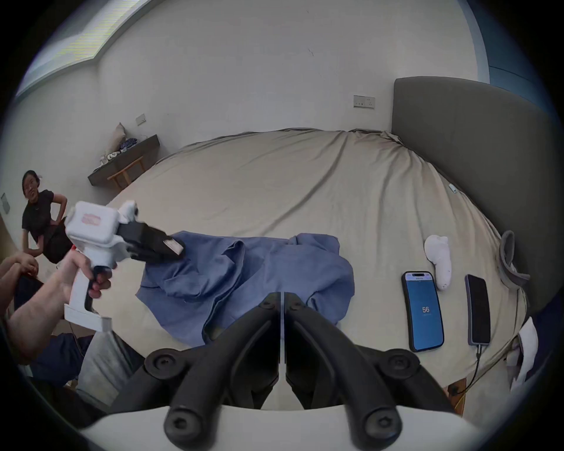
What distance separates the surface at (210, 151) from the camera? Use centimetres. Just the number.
100.9
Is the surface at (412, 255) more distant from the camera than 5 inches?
Yes
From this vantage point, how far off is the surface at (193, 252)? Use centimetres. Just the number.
29.2
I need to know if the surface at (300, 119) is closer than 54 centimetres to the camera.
No
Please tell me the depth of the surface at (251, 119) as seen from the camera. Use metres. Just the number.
1.200
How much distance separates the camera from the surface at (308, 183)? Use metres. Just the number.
0.518
